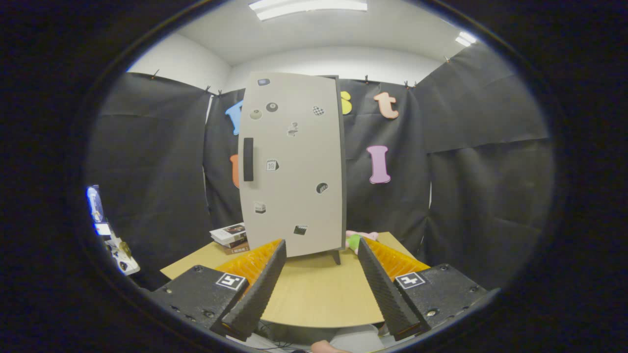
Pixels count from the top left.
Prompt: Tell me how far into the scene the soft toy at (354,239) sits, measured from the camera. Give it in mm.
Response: 737 mm

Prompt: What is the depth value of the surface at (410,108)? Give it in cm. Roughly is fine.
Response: 94 cm

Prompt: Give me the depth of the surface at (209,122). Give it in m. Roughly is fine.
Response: 1.07 m

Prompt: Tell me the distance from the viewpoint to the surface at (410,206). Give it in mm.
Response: 981 mm

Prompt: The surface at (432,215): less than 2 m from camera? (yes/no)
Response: yes

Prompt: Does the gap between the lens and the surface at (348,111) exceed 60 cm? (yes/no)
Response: yes

